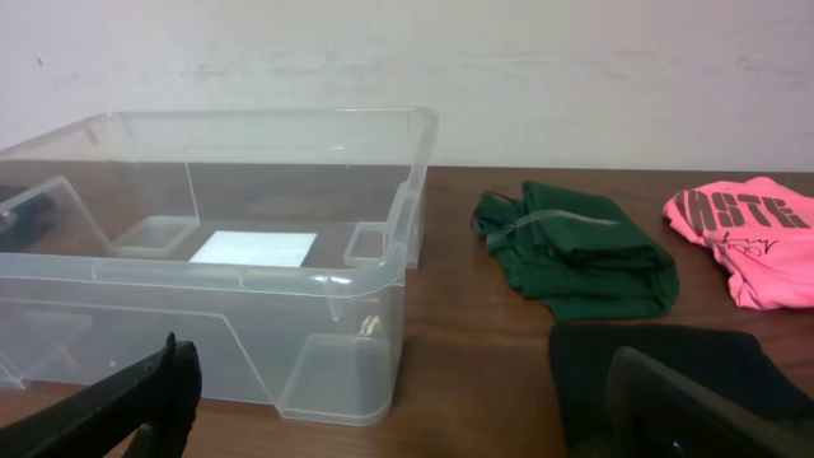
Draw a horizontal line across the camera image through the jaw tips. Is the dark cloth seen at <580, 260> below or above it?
above
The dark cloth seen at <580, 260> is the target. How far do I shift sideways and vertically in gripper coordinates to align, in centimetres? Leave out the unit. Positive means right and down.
[14.3, 9.3]
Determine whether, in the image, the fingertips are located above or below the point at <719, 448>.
above
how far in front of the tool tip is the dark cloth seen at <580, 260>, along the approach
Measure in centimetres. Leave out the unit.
22.4
